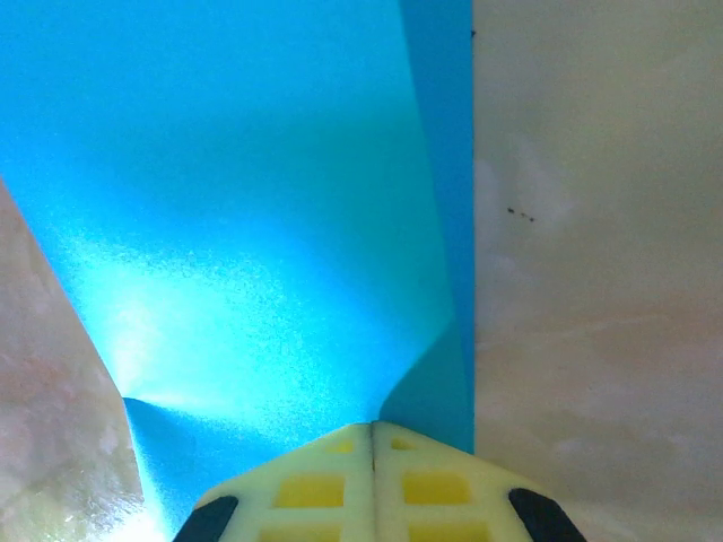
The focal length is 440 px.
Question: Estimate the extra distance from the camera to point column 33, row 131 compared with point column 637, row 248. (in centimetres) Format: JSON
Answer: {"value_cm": 4.6}

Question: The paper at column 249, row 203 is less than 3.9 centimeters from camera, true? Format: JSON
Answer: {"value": false}

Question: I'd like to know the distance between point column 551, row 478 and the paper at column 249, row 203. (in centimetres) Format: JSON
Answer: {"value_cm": 7.7}

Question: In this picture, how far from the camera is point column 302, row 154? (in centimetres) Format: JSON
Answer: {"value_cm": 8.1}

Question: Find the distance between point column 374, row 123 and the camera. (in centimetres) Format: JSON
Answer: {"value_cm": 7.4}

